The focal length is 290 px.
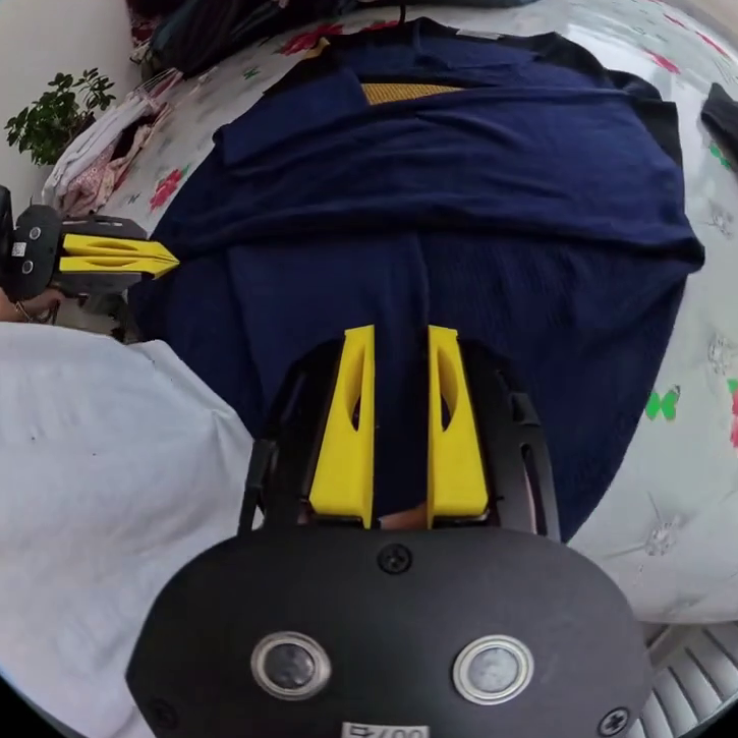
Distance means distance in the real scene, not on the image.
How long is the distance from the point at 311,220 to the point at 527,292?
204 millimetres

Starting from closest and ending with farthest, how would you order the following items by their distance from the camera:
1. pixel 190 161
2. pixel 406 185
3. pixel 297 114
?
pixel 406 185
pixel 297 114
pixel 190 161

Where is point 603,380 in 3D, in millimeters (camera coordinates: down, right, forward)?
(13, 171, 169)

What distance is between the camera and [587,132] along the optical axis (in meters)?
0.175

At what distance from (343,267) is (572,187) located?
8.85 inches

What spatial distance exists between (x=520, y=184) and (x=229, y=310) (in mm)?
309

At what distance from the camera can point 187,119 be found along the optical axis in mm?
434

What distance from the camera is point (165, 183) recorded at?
1.300ft

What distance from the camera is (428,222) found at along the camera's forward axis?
217mm

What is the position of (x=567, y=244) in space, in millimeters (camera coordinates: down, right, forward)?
(-97, 162, 184)

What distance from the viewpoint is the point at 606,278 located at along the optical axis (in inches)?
6.78

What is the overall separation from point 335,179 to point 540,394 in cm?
27.0

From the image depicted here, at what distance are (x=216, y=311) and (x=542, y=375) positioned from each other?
310 mm

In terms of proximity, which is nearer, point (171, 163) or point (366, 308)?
point (366, 308)

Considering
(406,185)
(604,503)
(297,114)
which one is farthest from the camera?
(297,114)

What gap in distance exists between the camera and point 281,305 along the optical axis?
251mm

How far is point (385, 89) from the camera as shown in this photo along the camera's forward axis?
256mm

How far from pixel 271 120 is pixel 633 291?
474mm

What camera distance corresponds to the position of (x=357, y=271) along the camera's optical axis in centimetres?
23.2

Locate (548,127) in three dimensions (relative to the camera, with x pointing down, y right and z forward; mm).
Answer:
(-241, 185, 188)

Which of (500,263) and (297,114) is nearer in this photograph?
(500,263)

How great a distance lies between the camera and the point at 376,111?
0.787 feet

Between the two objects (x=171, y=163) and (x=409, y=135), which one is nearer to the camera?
(x=409, y=135)
